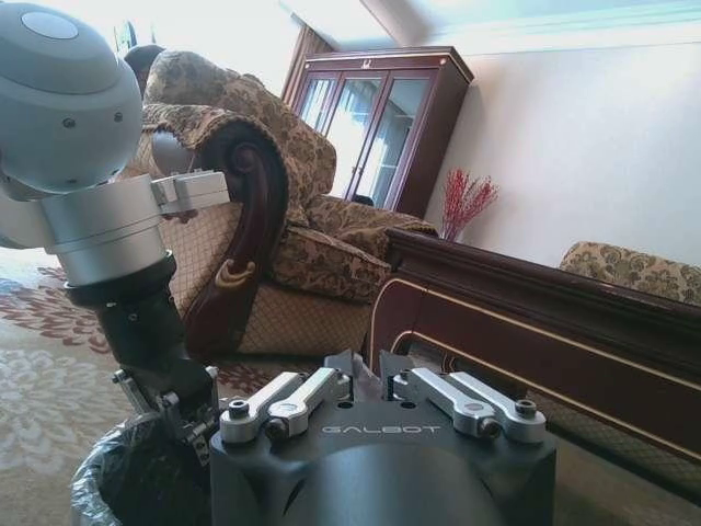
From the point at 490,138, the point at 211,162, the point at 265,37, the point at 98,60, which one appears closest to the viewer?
the point at 98,60

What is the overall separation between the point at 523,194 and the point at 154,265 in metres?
3.02

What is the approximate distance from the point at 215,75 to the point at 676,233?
2.52 metres

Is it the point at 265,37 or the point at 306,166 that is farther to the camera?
the point at 265,37

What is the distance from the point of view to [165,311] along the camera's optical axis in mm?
290

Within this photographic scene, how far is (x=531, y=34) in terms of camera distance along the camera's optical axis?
10.275ft

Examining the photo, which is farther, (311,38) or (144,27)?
(311,38)

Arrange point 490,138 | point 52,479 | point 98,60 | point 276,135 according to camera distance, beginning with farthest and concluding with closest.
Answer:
point 490,138 → point 276,135 → point 52,479 → point 98,60

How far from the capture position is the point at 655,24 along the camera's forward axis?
8.683 feet

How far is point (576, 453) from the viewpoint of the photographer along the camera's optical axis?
1590mm

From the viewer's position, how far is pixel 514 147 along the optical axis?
304.3 centimetres

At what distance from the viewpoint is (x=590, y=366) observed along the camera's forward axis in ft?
2.23

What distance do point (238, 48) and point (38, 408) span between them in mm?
3451

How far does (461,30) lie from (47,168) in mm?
3946

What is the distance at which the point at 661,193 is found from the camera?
2.45 metres

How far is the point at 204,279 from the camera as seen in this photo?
1.12 m

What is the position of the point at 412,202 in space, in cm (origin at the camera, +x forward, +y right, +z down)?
(320.5, 50.3, -47.5)

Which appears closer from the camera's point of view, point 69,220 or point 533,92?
point 69,220

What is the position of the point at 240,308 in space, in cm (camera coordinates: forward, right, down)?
(120.0, -29.2, 11.9)

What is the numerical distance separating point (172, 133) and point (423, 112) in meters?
2.38

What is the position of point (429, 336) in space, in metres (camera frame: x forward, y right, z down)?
(0.861, 0.170, 0.143)

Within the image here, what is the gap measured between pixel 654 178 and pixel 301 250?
2342 mm

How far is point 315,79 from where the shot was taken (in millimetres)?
3863
